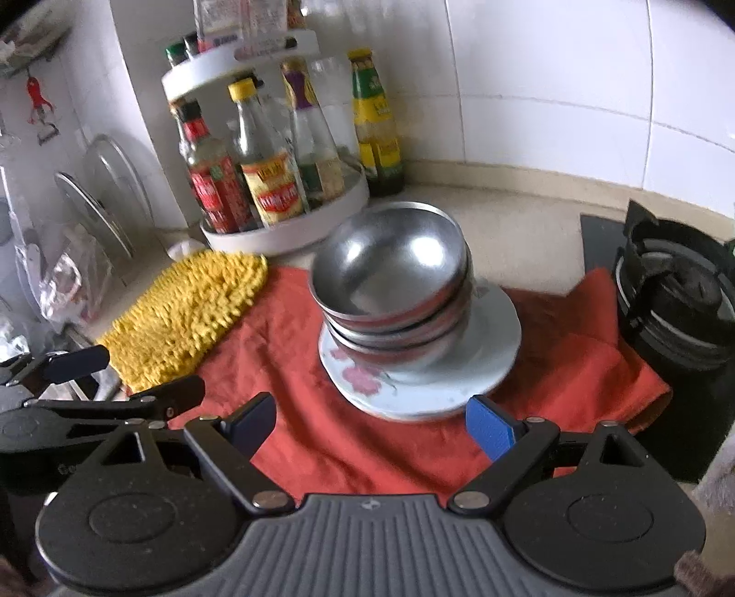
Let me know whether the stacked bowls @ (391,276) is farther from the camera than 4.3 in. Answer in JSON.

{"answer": true}

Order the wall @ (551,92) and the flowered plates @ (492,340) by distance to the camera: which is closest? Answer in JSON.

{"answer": "flowered plates"}

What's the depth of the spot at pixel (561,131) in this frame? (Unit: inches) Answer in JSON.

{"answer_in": 16.3}

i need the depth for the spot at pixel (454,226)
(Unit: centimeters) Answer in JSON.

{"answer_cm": 21.6}

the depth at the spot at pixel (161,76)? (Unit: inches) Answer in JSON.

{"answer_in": 15.7}

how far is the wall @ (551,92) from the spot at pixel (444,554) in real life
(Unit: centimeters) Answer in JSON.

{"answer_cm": 57.2}

